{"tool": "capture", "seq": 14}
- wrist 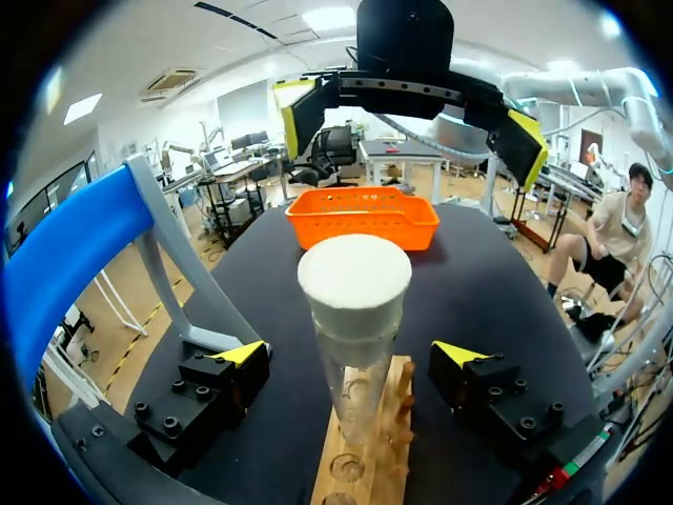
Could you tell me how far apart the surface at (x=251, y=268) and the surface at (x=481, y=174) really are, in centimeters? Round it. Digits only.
494
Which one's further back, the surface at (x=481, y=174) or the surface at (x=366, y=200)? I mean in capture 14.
surface at (x=481, y=174)
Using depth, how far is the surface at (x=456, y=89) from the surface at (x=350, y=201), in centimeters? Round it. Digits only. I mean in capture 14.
42
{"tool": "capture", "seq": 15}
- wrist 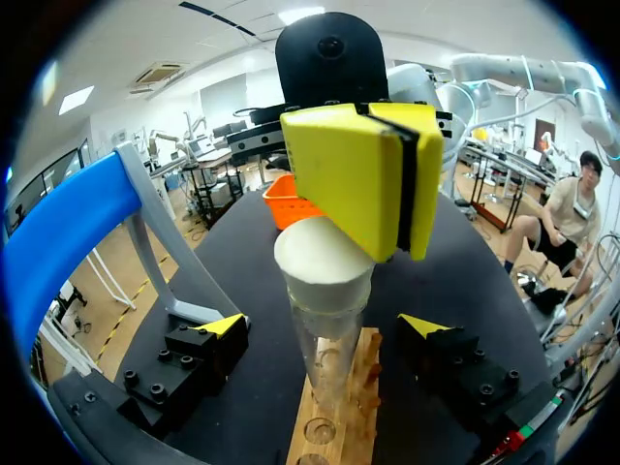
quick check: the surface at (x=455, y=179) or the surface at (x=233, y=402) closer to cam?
surface at (x=233, y=402)
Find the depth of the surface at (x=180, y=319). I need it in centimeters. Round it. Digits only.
27
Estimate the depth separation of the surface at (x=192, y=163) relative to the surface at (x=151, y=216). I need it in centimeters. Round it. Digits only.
154
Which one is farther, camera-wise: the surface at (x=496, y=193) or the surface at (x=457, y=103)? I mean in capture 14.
surface at (x=496, y=193)
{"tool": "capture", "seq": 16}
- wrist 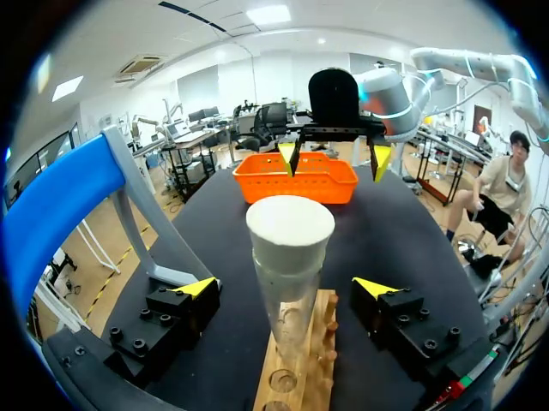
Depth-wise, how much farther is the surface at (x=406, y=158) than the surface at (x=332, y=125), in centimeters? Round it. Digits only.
270
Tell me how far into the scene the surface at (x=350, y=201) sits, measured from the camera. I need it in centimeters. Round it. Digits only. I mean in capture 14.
52
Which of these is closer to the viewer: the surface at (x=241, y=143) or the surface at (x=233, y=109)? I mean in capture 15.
surface at (x=241, y=143)
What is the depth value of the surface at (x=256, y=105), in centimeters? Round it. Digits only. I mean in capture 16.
398
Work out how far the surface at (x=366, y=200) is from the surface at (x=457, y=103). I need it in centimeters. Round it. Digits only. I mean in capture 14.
40
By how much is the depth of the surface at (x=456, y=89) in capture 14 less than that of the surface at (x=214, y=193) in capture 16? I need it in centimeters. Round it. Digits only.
42
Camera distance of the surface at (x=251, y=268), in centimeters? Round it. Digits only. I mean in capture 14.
42
